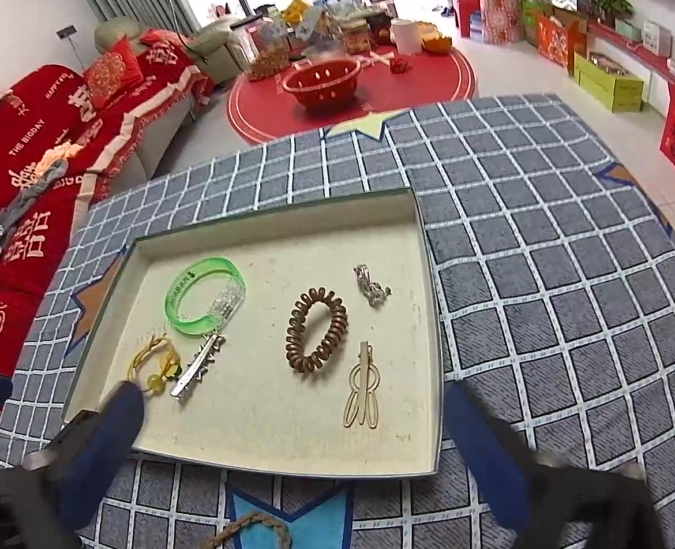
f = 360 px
<question>Say which is nearer to the lens: the point at (x=248, y=10) or the point at (x=457, y=400).</question>
<answer>It's the point at (x=457, y=400).</answer>
<question>Say which is nearer to the lens: the point at (x=361, y=198) or the point at (x=72, y=156).</question>
<answer>It's the point at (x=361, y=198).</answer>
<question>Say which is nearer to the lens: the point at (x=263, y=369) or the point at (x=97, y=31).</question>
<answer>It's the point at (x=263, y=369).</answer>
<question>How far back from the lens is the point at (x=27, y=126)?</question>
<answer>Roughly 1183 mm.</answer>
<question>Give the 3D distance separating the point at (x=27, y=126) and the point at (x=248, y=10).</question>
<answer>Roughly 3430 mm.</answer>
